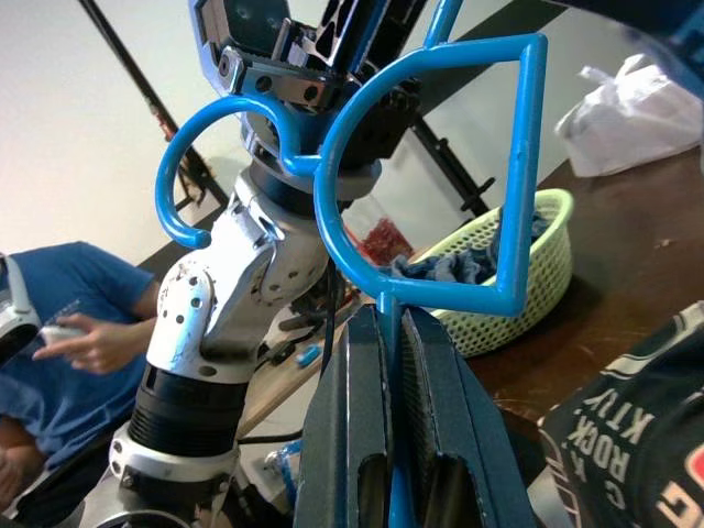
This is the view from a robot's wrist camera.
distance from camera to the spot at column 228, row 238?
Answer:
23.0 cm
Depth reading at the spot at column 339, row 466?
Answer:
6.2 cm
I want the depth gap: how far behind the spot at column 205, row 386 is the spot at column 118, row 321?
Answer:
79.0 cm
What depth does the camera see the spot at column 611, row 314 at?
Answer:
44.2 cm
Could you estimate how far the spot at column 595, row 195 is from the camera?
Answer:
74.6 cm
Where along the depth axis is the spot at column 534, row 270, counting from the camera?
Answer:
46.9 cm
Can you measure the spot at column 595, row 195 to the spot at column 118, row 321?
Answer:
102.7 cm
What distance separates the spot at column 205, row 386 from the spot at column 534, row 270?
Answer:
36.4 cm
